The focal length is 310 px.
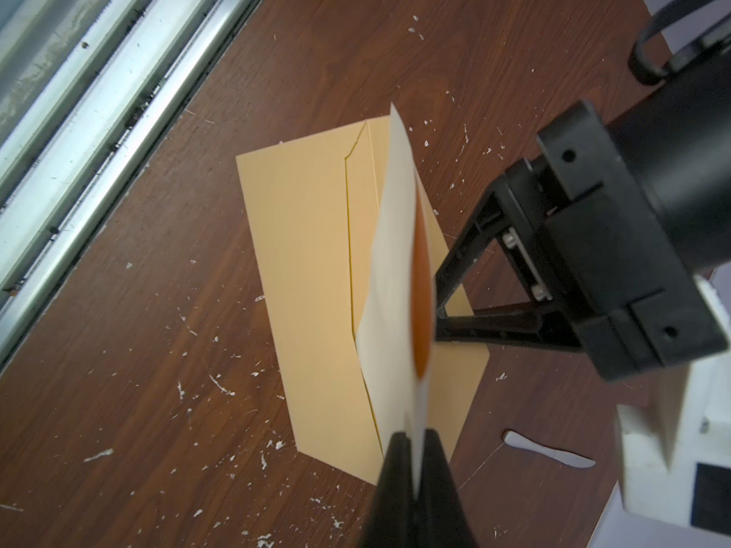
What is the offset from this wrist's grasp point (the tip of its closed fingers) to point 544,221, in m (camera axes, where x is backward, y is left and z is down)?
(-0.002, -0.049, -0.067)

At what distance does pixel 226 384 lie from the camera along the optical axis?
28.4cm

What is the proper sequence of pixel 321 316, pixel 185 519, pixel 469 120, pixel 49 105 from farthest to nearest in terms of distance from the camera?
pixel 469 120
pixel 185 519
pixel 49 105
pixel 321 316

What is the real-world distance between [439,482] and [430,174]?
0.993ft

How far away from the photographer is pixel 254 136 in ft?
0.886

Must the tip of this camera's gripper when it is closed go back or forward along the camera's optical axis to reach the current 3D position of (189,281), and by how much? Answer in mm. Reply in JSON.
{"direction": "forward", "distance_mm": 171}

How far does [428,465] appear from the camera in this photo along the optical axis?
2.77 inches

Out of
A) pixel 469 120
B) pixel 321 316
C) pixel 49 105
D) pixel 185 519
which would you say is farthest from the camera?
pixel 469 120

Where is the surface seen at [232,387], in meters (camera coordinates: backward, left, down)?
(-0.286, 0.116, 0.094)

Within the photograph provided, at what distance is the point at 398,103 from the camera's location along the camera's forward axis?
31.1 centimetres

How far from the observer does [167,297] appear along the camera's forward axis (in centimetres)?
26.1

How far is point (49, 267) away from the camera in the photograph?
0.789ft

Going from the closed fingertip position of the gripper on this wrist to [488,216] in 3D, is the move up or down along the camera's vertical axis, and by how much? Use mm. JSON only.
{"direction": "up", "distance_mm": 74}

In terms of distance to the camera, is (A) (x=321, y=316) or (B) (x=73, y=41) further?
(B) (x=73, y=41)

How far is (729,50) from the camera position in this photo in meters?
0.080

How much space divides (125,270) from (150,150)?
8.7 centimetres

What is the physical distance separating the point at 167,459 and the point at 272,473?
0.090 m

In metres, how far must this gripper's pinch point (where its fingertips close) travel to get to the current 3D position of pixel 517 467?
0.418

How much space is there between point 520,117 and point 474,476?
0.428 metres

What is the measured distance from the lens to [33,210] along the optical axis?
0.778 ft

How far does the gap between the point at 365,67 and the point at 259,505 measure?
40.6cm

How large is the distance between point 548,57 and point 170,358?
0.523 metres

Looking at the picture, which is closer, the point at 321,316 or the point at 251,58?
the point at 321,316

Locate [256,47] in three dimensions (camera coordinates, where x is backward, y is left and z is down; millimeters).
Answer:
(-266, 89, -176)

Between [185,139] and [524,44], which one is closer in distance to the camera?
[185,139]

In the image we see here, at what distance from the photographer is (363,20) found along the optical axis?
29.2 cm

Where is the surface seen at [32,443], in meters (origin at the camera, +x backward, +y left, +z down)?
(-0.240, 0.231, 0.111)
